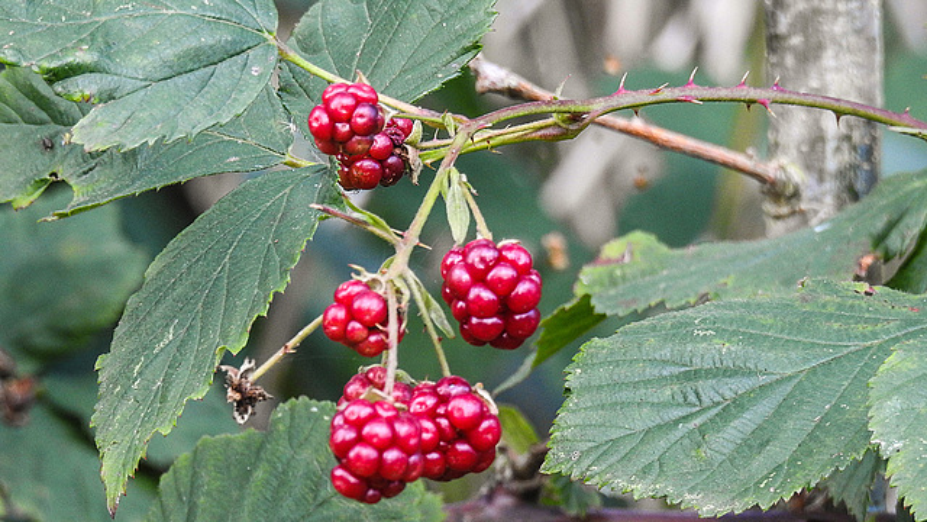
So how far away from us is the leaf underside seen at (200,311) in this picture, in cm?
17.9cm
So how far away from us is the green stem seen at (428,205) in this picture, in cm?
16.9cm
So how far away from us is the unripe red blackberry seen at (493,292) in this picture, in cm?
17.2cm
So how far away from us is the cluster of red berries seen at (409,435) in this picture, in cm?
15.5cm
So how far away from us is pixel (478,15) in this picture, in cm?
19.3cm
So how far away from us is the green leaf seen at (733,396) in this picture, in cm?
18.5cm
